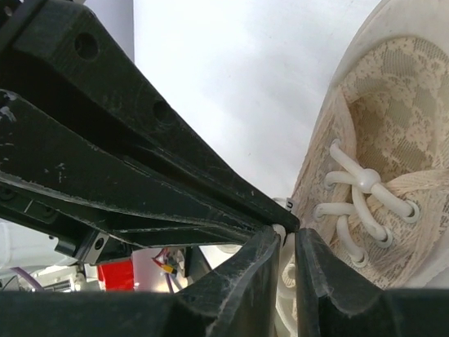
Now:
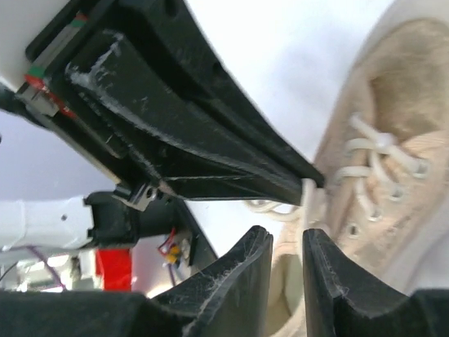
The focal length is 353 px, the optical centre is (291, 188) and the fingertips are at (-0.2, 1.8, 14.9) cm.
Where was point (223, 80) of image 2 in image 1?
[167, 123]
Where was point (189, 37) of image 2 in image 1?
[118, 78]
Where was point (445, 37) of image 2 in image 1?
[433, 59]
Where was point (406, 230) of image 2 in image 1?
[396, 278]
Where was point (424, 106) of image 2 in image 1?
[414, 134]
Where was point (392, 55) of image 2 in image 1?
[374, 75]
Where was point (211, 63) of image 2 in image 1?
[150, 104]
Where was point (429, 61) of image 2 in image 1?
[418, 84]
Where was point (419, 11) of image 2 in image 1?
[401, 26]
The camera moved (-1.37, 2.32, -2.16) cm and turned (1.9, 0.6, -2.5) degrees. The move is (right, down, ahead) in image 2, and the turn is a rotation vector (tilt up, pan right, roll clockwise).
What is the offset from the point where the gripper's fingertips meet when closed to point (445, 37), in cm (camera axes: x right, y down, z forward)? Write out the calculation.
Match in image 1: (433, 59)
Lens distortion: small
Without the rotation = (433, 59) rotated by (-1.9, -0.6, 2.5) degrees = (432, 79)
Parallax in y = 79 - 37 = 42 px
Pixels from centre = 79 - 188 = -109 px
Depth = (focal length * move down - pixels from centre * move ahead) / parallax = (353 * 2.32 - (-109) * (-2.16)) / 42 = (818.96 - 235.44) / 42 = 583.52 / 42 = 13.9 cm
Right of the camera = (x - centre x) * depth / focal length = (445 - 291) * 13.9 / 353 = 6.1 cm
Down from the camera = (y - centre y) * depth / focal length = (37 - 188) * 13.9 / 353 = -5.9 cm
Offset = (right, down, depth) - fingertips = (6.1, -5.9, 13.9) - (-0.2, 1.8, 14.9) = (6.3, -7.7, -1.0) cm
Between the fingers? no
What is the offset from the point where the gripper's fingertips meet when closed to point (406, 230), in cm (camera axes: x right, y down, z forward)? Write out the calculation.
Match in image 1: (396, 278)
Lens distortion: small
Without the rotation = (396, 278) rotated by (-1.9, -0.6, 2.5) degrees = (389, 295)
Parallax in y = 295 - 230 = 65 px
Pixels from centre = 295 - 188 = 107 px
Depth = (focal length * move down - pixels from centre * move ahead) / parallax = (353 * 2.32 - 107 * (-2.16)) / 65 = (818.96 - (-231.12)) / 65 = 1050.08 / 65 = 16.2 cm
Right of the camera = (x - centre x) * depth / focal length = (406 - 291) * 16.2 / 353 = 5.3 cm
Down from the camera = (y - centre y) * depth / focal length = (230 - 188) * 16.2 / 353 = 1.9 cm
Offset = (right, down, depth) - fingertips = (5.3, 1.9, 16.2) - (-0.2, 1.8, 14.9) = (5.5, 0.1, 1.3) cm
Between the fingers? no
